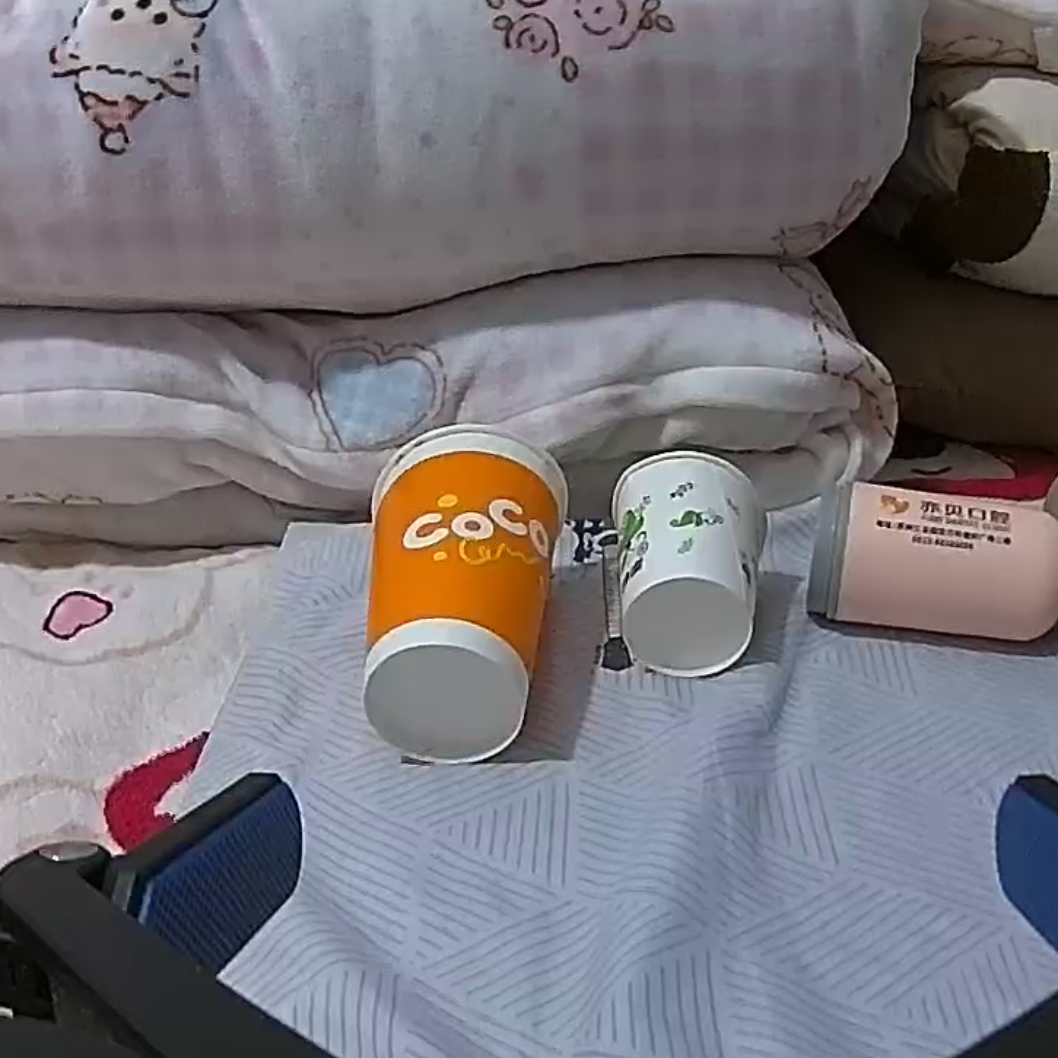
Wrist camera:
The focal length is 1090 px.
A tight bounding box around the orange COCO cup near column 464, row 502 must grow to also include the small white cup near column 692, row 529. Which side edge has to be pushed outward, the left or right one?
right
Would it be wrong to say the part of the blue-grey cloth near column 749, row 870 is in the left half of the picture?
yes
Which side edge of the image does the orange COCO cup near column 464, row 502 fail to be nearer to than the small white cup near column 692, row 529, left or right?
right
